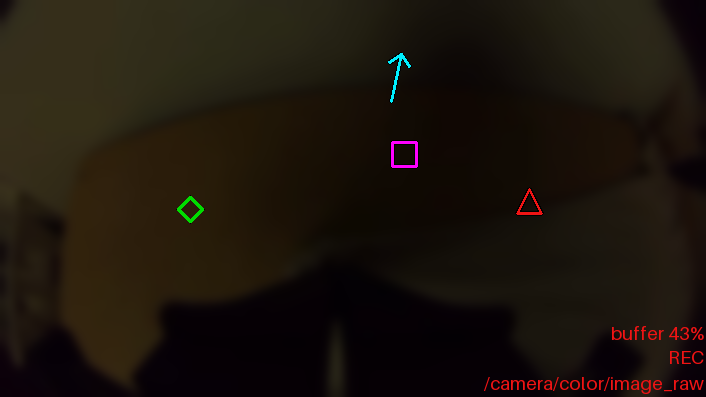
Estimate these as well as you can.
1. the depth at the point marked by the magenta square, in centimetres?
The camera is 14.6 centimetres from the point marked by the magenta square.
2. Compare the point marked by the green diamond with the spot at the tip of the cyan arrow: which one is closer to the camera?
The point marked by the green diamond is closer to the camera.
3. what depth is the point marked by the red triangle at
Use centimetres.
12.9 centimetres.
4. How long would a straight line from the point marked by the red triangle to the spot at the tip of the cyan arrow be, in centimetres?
14.0 centimetres
